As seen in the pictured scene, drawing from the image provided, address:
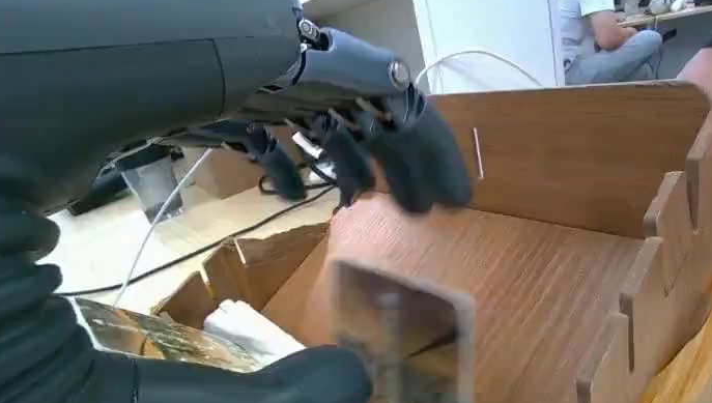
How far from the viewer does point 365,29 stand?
2.184 feet

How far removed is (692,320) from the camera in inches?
5.24

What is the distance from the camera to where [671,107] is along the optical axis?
0.15 m

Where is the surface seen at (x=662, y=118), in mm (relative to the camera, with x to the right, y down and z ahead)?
(112, -30, 158)

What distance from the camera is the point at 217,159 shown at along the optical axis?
69.3cm

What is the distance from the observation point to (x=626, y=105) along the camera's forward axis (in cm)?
16.5

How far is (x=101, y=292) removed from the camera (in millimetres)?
456

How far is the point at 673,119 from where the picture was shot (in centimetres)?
15.6

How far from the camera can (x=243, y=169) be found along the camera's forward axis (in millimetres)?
712

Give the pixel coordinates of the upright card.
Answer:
(404, 367)
